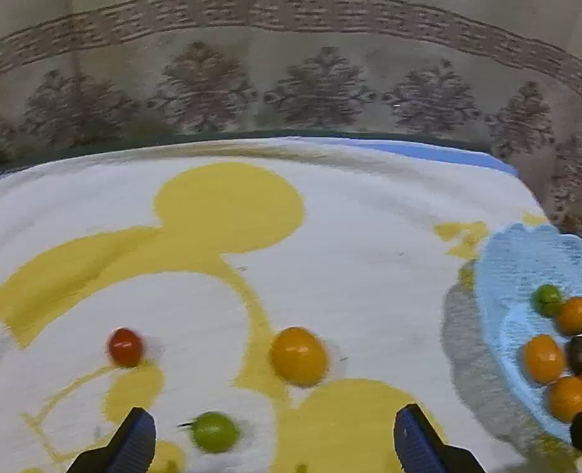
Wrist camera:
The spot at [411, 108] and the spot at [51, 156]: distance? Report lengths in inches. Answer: About 20.1in apart.
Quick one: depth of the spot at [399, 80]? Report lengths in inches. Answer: Estimated at 18.8in.
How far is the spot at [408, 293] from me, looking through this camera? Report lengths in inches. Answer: Looks like 12.7in.
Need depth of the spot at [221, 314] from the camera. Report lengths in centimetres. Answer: Roughly 30.2cm.
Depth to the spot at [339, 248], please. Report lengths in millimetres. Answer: Its depth is about 356mm.
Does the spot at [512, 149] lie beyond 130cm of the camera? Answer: No
